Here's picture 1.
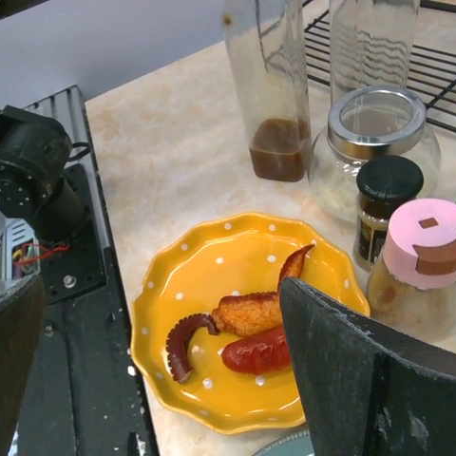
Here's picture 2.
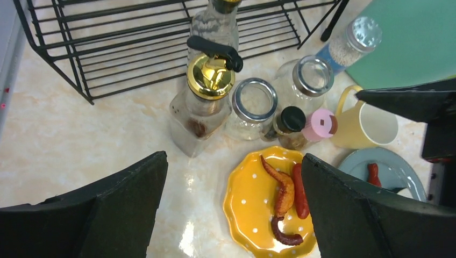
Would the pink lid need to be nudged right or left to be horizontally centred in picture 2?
Left.

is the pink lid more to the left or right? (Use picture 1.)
Right.

